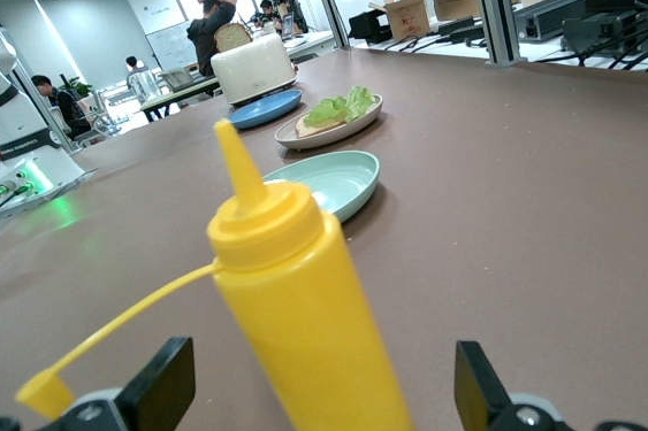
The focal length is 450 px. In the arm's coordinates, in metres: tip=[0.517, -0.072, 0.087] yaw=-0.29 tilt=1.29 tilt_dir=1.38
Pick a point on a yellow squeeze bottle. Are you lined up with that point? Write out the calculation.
Yellow squeeze bottle: pixel (284, 275)
Spot straight below the gripper: (329, 349)
Gap right in the image ≈ 0.002 m
Gap up in the image ≈ -0.011 m (measured parallel to the ground, though from here the point appears above the landing spot)
Image right, in the arm's axes = (cos(yaw), sin(yaw)) = (cos(-0.29), sin(-0.29)) = (0.958, -0.286)
Image up, in the arm's axes = (-sin(yaw), cos(yaw)) = (0.286, 0.958)
Move = gap right × image right + gap up × image up = 0.002 × (0.958, -0.286) + (-0.011) × (0.286, 0.958) = (-0.001, -0.011) m
New position = tip + move = (0.517, -0.072) + (-0.001, -0.011) = (0.516, -0.083) m
Length of the move = √((-0.001)² + (-0.011)²) = 0.011 m
Lined up (within 0.02 m)? 0.011 < 0.02, so yes
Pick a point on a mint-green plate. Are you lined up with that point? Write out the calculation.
Mint-green plate: pixel (341, 179)
Spot straight below the gripper: (329, 349)
Gap right in the image ≈ -0.033 m (measured parallel to the ground, though from here the point appears right of the landing spot)
Gap up in the image ≈ 0.368 m
Image right, in the arm's axes = (cos(yaw), sin(yaw)) = (cos(-0.29), sin(-0.29)) = (0.958, -0.286)
Image up, in the arm's axes = (-sin(yaw), cos(yaw)) = (0.286, 0.958)
Move = gap right × image right + gap up × image up = -0.033 × (0.958, -0.286) + 0.368 × (0.286, 0.958) = (0.074, 0.362) m
New position = tip + move = (0.517, -0.072) + (0.074, 0.362) = (0.591, 0.290) m
Length of the move = √(0.074² + 0.362²) = 0.369 m
Lined up (within 0.02 m)? 0.369 ≥ 0.02, so no
